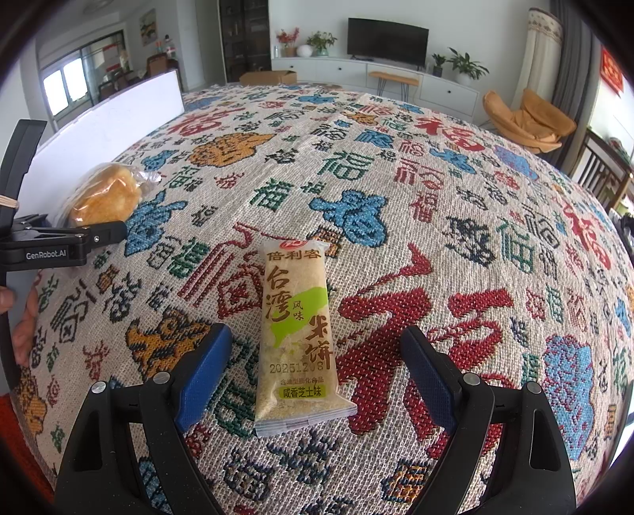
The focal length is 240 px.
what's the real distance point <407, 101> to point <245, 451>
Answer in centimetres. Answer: 277.8 centimetres.
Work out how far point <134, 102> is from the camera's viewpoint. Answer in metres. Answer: 0.260 metres.
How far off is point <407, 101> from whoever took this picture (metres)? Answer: 1.994 metres.
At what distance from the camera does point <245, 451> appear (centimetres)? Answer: 8.1 centimetres.
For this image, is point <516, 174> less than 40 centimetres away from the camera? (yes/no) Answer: Yes.
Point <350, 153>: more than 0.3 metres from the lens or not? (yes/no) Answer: No.
